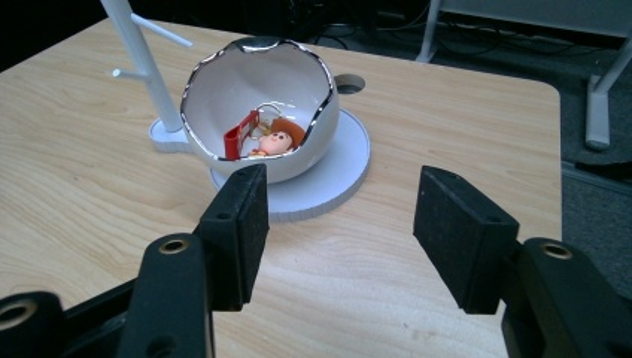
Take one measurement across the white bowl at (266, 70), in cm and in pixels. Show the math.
Physical span ≈ 13.3 cm
Edges: (184, 95), (337, 121)
Span in pixels = √((337 - 184)² + (121 - 95)²) = 155 px
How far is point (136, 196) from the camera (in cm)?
32.9
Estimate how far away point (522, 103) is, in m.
0.382
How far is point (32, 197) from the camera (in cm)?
33.9
